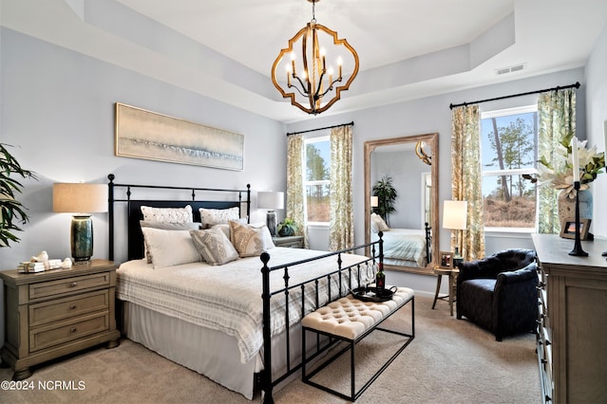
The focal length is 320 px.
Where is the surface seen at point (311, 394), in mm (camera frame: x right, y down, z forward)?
(52, 1330, 2183)

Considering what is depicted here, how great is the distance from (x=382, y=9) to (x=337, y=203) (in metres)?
2.85

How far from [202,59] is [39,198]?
7.24ft

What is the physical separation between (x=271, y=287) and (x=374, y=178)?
3085 millimetres

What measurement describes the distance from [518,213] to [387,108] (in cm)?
227

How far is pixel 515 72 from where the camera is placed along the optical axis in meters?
3.63

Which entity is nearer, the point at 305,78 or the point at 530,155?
the point at 305,78

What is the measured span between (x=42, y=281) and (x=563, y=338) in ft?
11.1

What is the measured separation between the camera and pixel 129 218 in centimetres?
353

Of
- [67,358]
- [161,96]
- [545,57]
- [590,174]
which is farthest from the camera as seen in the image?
[161,96]

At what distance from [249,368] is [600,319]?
1902mm

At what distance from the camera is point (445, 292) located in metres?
4.31

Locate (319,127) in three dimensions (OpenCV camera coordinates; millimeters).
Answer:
(280, -1295, 5482)

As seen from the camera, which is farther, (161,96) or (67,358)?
(161,96)

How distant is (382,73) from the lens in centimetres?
429

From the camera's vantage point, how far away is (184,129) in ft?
13.5

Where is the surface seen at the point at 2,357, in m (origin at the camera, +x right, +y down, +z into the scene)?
(-2.44, 1.26, 2.56)

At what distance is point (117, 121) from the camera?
344cm

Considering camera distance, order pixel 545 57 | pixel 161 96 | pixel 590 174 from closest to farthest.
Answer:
pixel 590 174, pixel 545 57, pixel 161 96

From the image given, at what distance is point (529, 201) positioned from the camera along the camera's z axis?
380cm

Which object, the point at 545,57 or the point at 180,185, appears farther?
the point at 180,185

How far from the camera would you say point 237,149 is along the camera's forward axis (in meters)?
4.87

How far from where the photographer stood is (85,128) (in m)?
3.24
